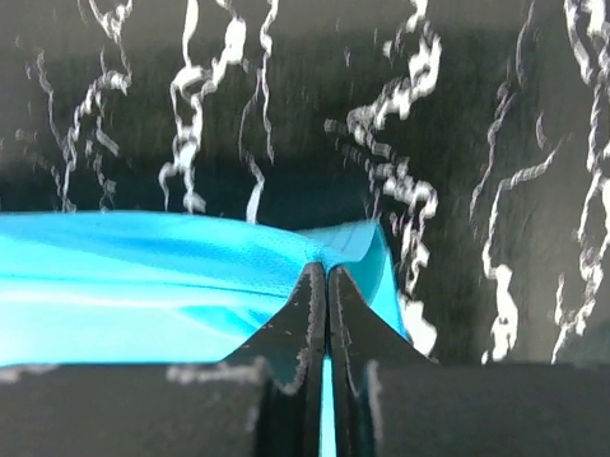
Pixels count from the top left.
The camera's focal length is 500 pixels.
Input: From this vantage point, how far off is the point at x=198, y=173? Give it in centimeters.
Output: Around 30 centimetres
Input: From this vantage point, how far off is the point at x=242, y=175? Give it in centimeters.
Output: Around 29 centimetres
Input: From this vantage point, how far off is the point at x=282, y=330? Give it in centimeters.
Output: Around 10 centimetres
